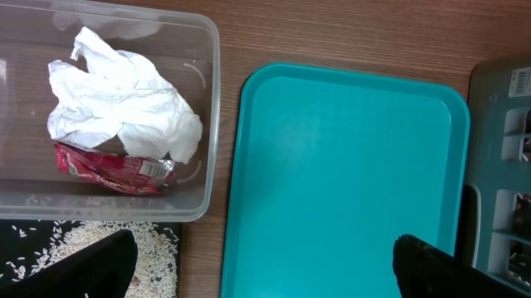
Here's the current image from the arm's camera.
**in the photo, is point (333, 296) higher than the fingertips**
no

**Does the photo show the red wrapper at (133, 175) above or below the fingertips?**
above

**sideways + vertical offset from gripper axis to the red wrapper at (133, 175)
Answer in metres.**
left: 0.151 and down: 0.089

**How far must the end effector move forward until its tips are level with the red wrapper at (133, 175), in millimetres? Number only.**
192

